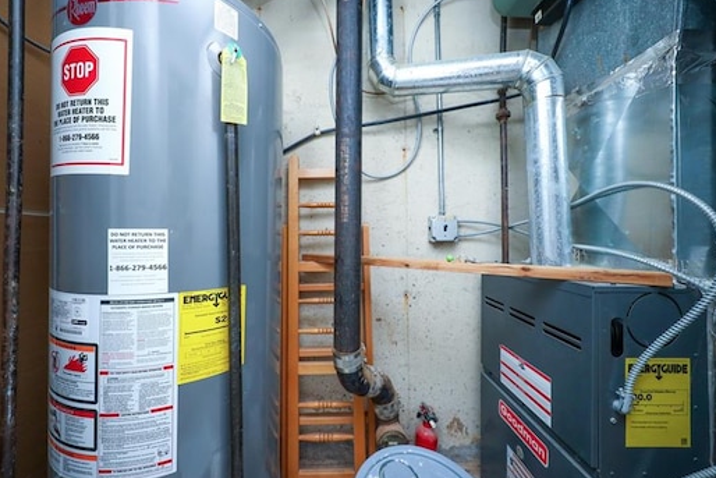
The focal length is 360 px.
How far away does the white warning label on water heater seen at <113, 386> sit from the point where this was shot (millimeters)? 742
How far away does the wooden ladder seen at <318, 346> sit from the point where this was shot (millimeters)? 1579
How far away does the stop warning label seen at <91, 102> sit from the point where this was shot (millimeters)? 735
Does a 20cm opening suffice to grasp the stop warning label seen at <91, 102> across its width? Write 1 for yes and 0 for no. 1
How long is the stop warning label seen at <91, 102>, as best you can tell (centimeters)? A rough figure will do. 30
